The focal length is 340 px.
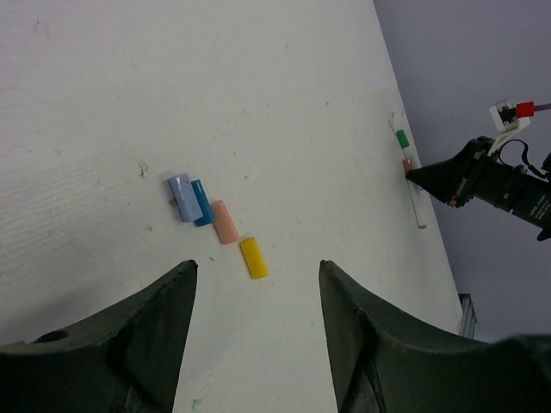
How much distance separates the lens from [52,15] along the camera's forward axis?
17.5 cm

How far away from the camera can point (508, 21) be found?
527 millimetres

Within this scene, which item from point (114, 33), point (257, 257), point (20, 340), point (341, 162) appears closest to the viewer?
point (20, 340)

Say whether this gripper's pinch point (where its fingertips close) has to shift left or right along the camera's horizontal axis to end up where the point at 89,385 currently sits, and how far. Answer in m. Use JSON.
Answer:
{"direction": "left", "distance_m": 0.026}

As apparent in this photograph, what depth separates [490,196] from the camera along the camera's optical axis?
0.463 metres

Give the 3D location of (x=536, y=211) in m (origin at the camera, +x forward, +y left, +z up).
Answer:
(0.429, -0.331, -0.003)

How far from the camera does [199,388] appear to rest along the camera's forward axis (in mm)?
208

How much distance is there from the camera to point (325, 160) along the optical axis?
0.370 metres

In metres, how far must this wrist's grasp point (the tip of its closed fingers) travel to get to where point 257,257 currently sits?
0.106

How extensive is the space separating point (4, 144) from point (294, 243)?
21.4cm

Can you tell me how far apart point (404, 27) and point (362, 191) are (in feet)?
1.230

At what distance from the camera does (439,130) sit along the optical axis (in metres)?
0.641

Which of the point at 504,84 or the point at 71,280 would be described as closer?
the point at 71,280

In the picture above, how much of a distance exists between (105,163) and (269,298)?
0.510 ft

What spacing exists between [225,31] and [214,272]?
0.646 ft

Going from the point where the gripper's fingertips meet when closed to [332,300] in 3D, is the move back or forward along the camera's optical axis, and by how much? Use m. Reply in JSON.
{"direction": "back", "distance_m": 0.032}

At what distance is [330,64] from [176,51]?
9.15 inches

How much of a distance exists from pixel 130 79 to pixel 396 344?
210 millimetres

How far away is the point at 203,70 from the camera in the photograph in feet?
0.825

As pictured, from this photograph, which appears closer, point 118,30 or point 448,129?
point 118,30

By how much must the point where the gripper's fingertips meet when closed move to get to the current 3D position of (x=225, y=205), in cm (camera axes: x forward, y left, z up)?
(9.0, 3.1, 2.7)

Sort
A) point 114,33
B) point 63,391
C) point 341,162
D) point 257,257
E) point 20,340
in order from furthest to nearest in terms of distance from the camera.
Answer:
point 341,162 → point 257,257 → point 114,33 → point 20,340 → point 63,391

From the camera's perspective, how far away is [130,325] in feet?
0.258

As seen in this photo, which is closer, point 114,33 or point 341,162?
point 114,33

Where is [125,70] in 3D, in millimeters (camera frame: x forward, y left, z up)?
(203, 95, 84)

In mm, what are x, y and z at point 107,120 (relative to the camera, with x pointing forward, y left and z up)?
(189, 99, 50)

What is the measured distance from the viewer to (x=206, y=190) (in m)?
0.237
